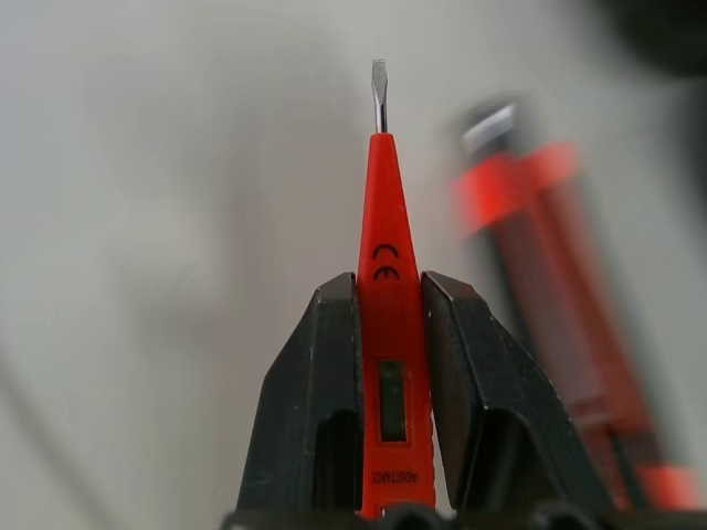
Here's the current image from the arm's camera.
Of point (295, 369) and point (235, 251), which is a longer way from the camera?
point (235, 251)
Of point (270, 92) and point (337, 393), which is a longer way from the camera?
point (270, 92)
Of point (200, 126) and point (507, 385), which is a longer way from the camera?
point (200, 126)
